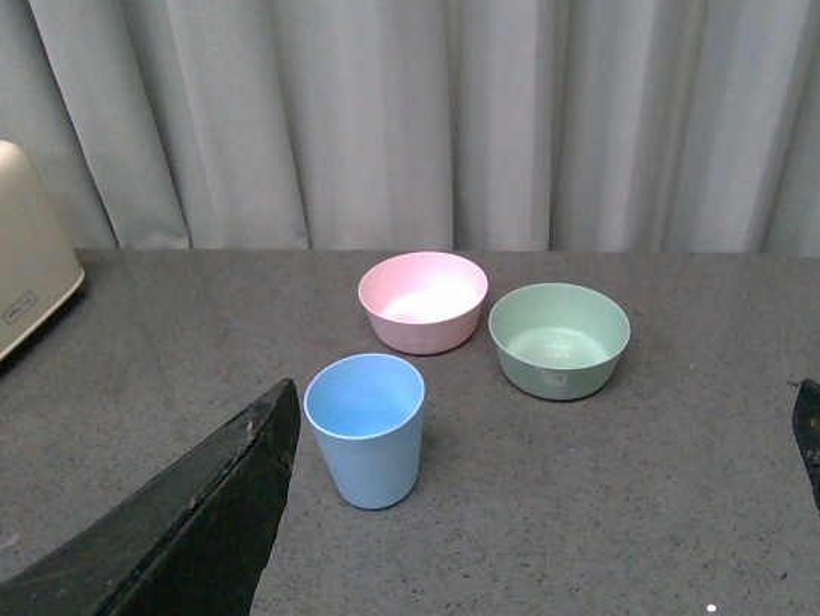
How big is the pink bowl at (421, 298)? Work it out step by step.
Real size: about 11.4 cm
Edges: (360, 302), (481, 302)
Size in the image = 481 - 360 = 121 px
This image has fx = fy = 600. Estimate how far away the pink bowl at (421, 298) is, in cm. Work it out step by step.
Distance = focal length * real size / size in the image = 600 * 11.4 / 121 = 56.5 cm
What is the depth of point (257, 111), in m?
0.621
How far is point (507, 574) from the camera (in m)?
0.366
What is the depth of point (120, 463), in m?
0.442
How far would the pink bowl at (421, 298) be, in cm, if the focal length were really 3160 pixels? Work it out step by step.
Distance = focal length * real size / size in the image = 3160 * 11.4 / 121 = 297.7 cm
